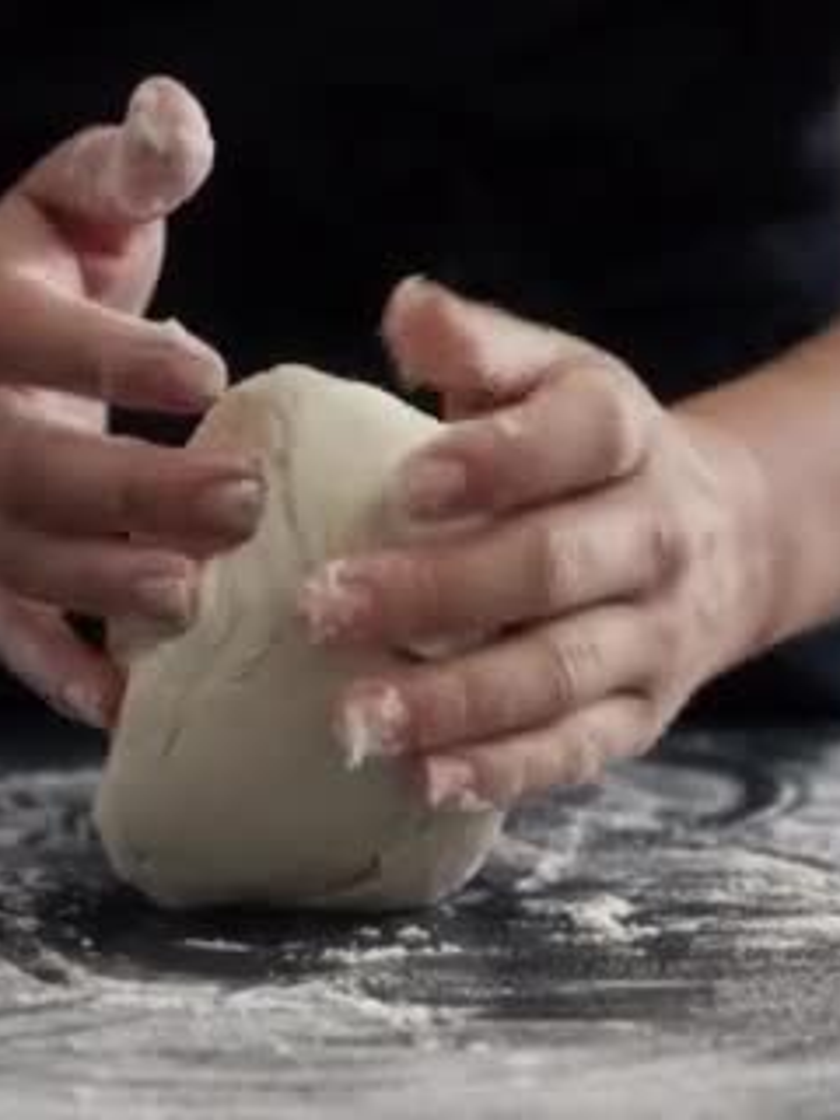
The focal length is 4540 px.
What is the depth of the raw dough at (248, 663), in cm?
106.8
